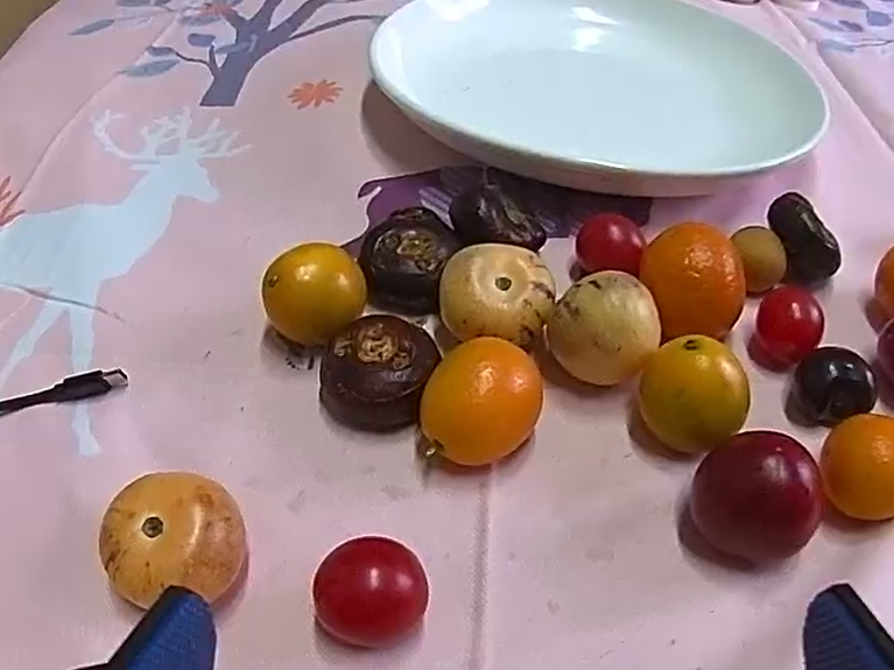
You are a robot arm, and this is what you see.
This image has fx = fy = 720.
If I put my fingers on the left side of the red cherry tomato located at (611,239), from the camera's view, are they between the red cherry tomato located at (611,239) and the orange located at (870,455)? No.
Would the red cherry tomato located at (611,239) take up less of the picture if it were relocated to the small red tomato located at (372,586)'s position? No.
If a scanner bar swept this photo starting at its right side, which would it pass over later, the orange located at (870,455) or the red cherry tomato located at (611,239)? The red cherry tomato.
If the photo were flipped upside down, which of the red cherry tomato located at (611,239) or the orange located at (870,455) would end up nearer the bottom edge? The red cherry tomato.
